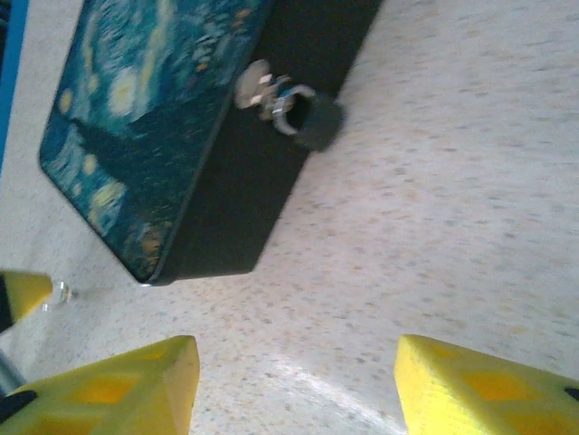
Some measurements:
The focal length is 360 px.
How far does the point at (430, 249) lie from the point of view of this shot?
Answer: ~0.192 m
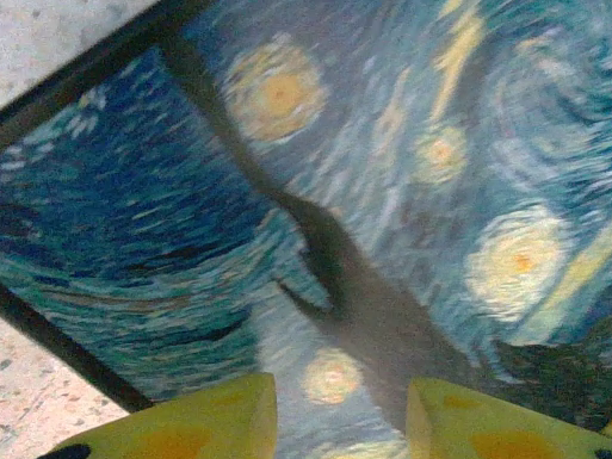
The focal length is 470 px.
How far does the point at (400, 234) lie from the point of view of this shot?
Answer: ~0.098 m
